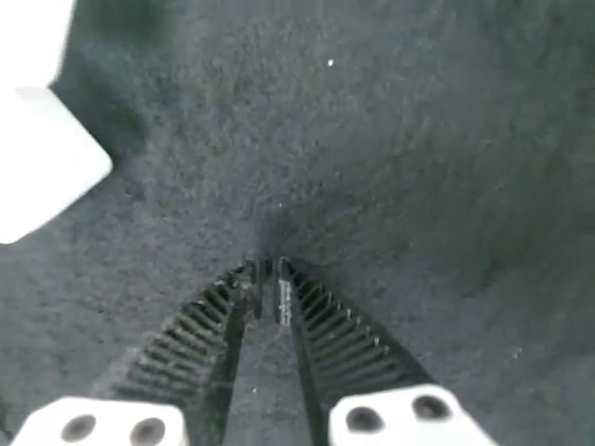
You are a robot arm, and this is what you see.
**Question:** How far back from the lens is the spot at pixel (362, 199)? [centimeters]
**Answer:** 12 centimeters.

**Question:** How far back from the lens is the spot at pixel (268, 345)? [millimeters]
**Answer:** 137 millimeters.

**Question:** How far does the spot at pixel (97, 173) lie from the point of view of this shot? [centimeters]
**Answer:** 11 centimeters.

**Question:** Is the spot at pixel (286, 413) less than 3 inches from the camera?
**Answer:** No.

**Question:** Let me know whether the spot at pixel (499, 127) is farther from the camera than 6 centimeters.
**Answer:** Yes.

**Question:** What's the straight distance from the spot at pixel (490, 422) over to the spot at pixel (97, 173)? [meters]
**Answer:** 0.15 meters.

